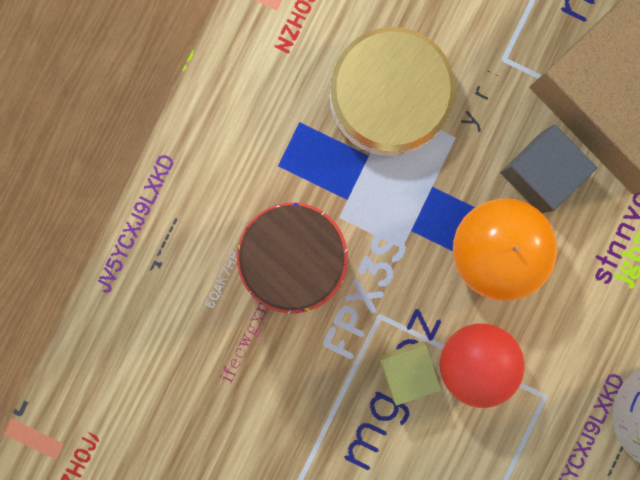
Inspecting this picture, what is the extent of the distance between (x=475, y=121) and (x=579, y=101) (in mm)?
79

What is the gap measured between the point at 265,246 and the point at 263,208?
4.48 inches

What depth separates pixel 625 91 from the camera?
635 mm

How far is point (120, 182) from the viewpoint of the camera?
163.4 cm

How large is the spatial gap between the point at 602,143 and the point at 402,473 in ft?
0.874

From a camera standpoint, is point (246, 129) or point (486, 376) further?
point (246, 129)

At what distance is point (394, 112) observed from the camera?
65.1cm

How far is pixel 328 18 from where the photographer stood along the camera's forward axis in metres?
0.688

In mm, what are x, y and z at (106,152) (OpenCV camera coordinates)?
(-361, -148, 1635)

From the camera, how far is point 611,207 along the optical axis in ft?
2.246

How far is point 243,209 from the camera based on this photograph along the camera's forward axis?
683mm

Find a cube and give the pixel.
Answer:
[548,170]

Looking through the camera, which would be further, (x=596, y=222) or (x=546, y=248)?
(x=596, y=222)

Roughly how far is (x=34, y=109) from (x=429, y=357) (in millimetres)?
1173

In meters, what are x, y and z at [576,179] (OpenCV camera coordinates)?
(0.171, -0.040, 0.644)

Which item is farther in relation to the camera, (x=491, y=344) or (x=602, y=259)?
(x=602, y=259)

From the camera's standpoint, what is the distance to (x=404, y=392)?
0.649 m

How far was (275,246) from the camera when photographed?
57.3 centimetres

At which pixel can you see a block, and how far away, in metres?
(409, 373), 0.649 metres
